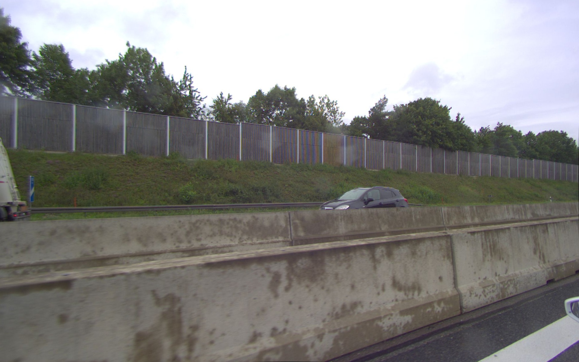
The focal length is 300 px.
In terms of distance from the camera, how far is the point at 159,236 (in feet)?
18.5

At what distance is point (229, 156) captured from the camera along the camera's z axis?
33463mm

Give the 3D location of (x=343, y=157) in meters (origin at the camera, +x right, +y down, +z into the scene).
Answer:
(7.53, -3.66, 43.32)

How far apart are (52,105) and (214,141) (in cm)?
1463

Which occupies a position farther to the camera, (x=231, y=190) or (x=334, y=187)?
(x=334, y=187)

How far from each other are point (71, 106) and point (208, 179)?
13826 mm

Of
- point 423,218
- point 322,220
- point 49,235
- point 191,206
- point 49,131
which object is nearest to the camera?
point 49,235

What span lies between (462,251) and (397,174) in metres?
44.3

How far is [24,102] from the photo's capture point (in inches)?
1002

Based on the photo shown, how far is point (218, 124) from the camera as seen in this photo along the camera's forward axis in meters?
34.0

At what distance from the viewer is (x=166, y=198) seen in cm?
2444

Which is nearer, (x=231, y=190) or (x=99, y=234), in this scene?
(x=99, y=234)

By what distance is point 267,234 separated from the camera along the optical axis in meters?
6.82

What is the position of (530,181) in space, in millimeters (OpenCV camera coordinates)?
(53034, -394, 65917)

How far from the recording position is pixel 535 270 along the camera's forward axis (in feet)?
15.0

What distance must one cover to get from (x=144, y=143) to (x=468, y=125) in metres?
59.6

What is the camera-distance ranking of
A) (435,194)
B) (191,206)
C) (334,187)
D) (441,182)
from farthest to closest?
(441,182), (435,194), (334,187), (191,206)

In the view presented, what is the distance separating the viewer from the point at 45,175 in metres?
13.1

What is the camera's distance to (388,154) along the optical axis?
48.1 m

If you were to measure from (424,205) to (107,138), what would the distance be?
2931 centimetres

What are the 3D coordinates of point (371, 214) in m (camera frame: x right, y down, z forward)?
(2.29, 0.85, 8.56)

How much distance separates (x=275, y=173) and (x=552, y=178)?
8027cm

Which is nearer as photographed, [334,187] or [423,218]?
[423,218]
